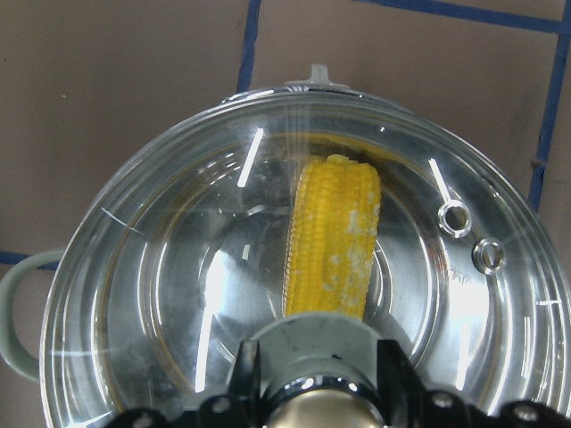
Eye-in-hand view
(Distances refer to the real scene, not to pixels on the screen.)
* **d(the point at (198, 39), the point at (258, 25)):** 0.046 metres
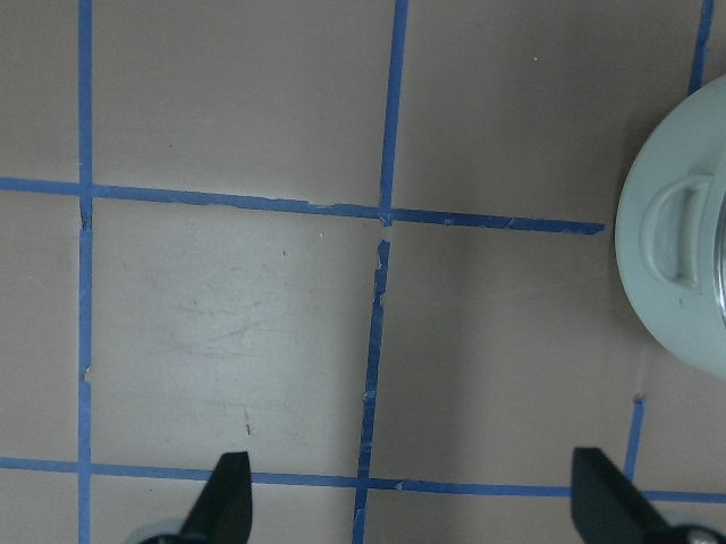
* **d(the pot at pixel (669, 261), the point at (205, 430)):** 0.378 metres
